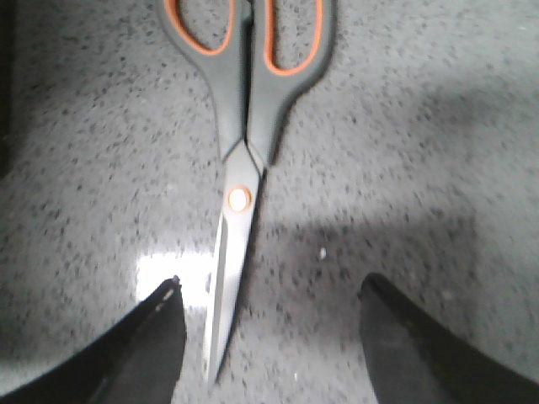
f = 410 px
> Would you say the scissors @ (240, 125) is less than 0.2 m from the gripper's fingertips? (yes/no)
yes
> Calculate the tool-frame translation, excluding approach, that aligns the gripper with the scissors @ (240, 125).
left: 0.014 m / up: 0.036 m
